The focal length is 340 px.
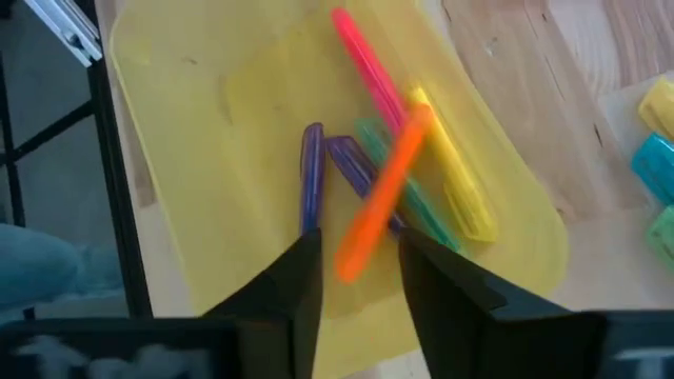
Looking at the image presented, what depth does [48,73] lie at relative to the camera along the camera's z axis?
1.575 metres

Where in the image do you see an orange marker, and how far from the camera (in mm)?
(381,192), 153 mm

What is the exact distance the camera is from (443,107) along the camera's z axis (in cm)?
16.8

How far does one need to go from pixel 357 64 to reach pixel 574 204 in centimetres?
12.0

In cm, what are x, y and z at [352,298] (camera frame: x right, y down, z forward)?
(0.9, 5.7, 17.6)

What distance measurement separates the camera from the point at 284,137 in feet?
0.652

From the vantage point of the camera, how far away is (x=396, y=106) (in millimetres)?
166

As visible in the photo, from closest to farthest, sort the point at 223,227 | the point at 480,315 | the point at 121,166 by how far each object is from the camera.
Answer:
the point at 480,315, the point at 223,227, the point at 121,166

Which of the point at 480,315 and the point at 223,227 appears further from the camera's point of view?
the point at 223,227

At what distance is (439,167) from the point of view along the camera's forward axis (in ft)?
0.535

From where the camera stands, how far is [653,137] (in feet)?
0.436

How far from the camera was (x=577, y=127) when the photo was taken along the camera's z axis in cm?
14.8

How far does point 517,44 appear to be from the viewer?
0.522 feet

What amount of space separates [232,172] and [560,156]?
17.3 centimetres

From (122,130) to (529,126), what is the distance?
263 mm

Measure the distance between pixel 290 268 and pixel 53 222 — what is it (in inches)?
70.00

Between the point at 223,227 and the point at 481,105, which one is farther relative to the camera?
the point at 223,227

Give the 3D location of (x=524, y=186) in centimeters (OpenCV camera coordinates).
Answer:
(8.5, 0.0, 15.3)
